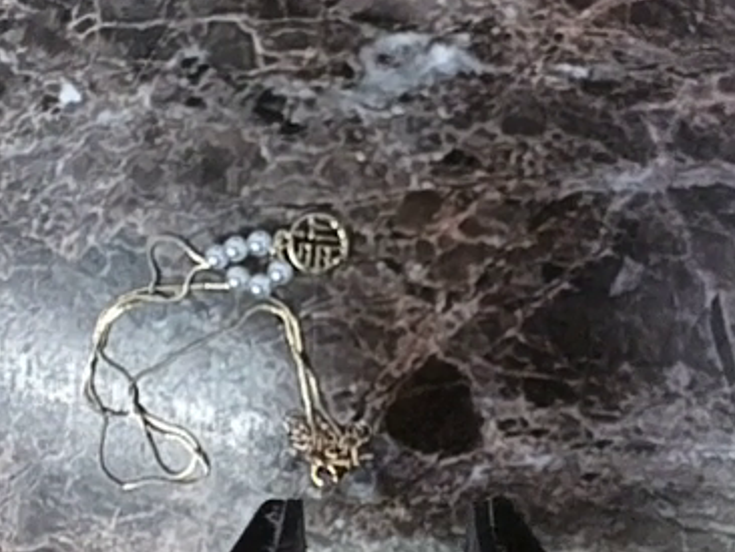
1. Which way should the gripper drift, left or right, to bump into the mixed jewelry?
left
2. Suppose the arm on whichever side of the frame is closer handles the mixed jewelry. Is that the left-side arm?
yes
